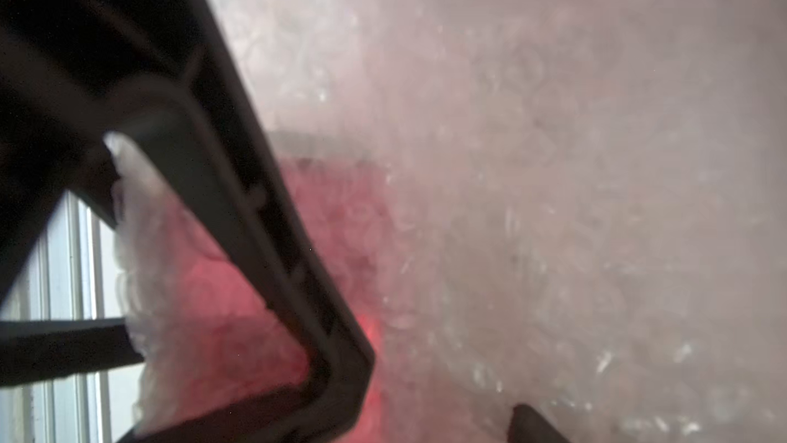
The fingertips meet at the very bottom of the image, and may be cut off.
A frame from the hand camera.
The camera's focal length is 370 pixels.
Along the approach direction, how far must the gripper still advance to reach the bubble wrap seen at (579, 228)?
0.9 in along the approach axis.
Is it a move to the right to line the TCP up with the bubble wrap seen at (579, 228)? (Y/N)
Y
